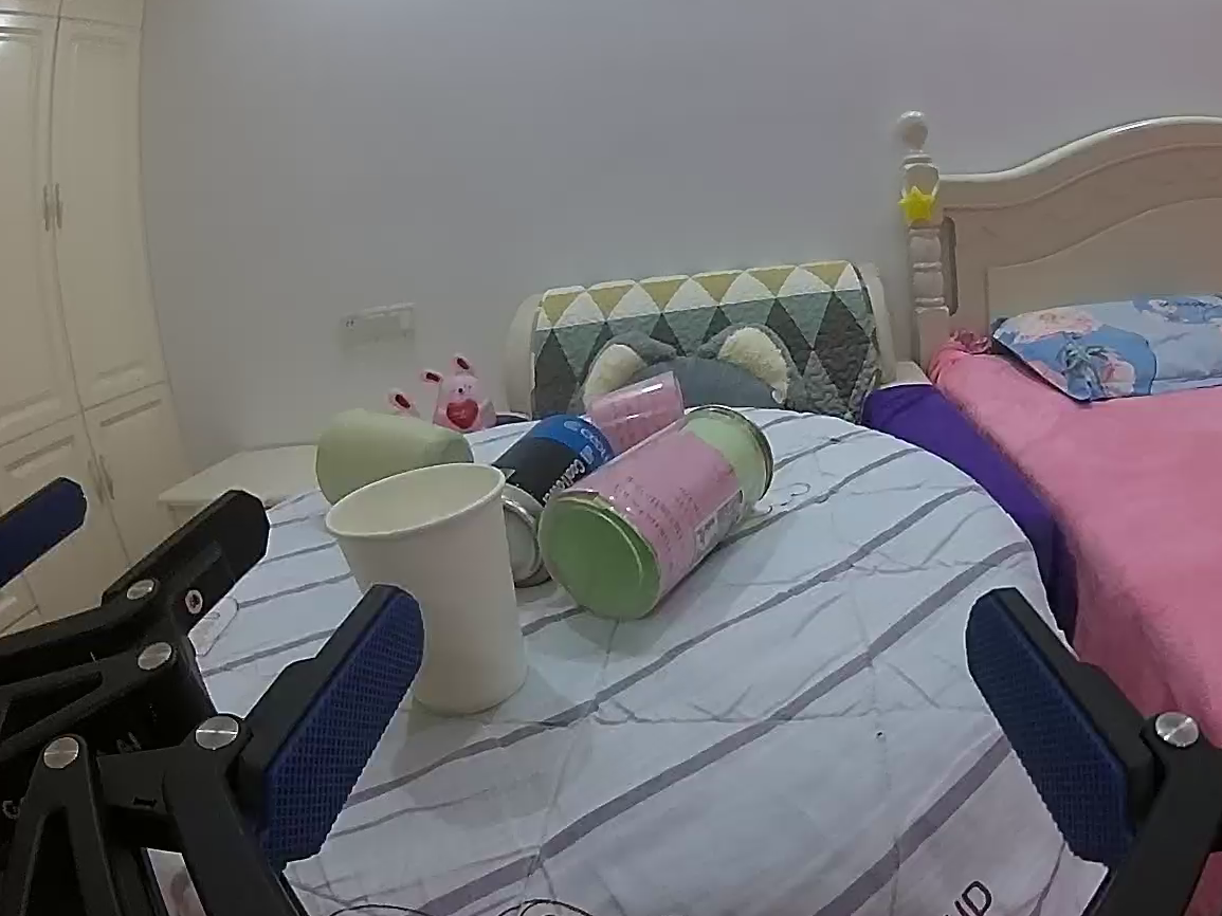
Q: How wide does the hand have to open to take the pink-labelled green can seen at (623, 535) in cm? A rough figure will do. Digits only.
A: 6
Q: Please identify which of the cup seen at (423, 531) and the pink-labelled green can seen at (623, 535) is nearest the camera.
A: cup
